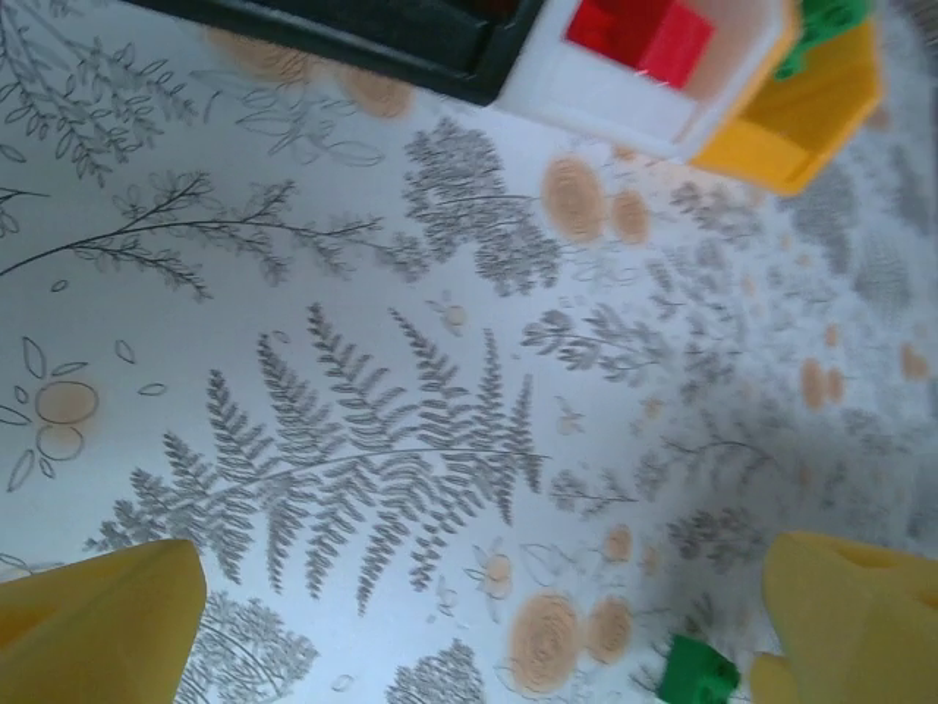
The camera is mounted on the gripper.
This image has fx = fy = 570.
How much approach distance remains between the fingertips and the green lego @ <701, 675>? around 10.7 cm
How much approach distance remains between the fingertips and the red lego @ <660, 37>? around 20.0 cm
how far left right up down to get on the green lego @ <701, 675> right 10.6 cm, down 18.4 cm
L/R offset to the red lego @ <660, 37> from the tips? right 7.5 cm
